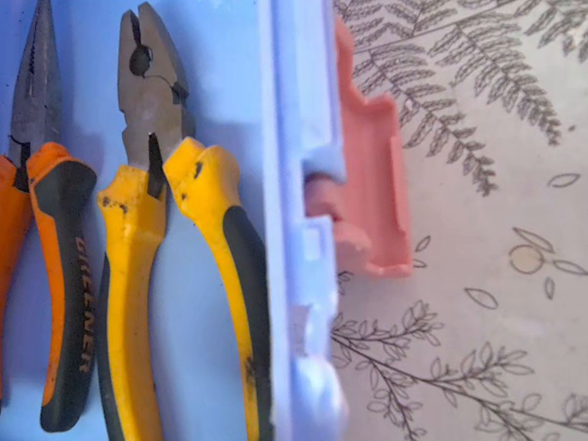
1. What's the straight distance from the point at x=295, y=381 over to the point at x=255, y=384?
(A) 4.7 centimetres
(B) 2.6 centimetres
(A) 4.7 centimetres
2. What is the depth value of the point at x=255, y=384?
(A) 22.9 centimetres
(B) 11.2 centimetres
(B) 11.2 centimetres
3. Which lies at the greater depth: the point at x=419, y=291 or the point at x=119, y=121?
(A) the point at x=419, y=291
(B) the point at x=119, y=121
(B) the point at x=119, y=121
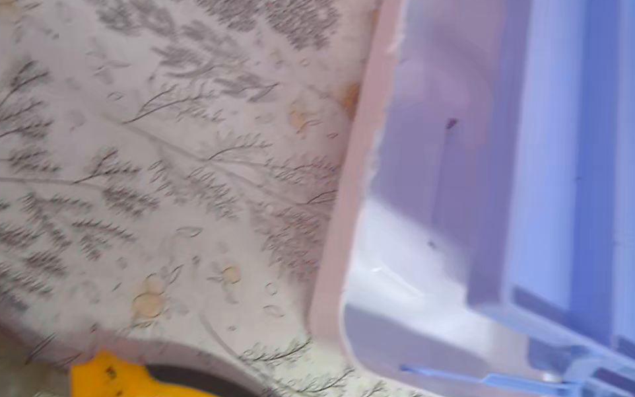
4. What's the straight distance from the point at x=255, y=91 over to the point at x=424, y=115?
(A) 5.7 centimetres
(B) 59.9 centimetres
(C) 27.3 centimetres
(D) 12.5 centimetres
(D) 12.5 centimetres
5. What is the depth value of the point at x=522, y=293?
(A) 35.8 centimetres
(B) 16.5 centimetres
(B) 16.5 centimetres
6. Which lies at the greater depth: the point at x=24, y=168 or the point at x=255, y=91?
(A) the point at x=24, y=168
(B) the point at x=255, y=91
(B) the point at x=255, y=91
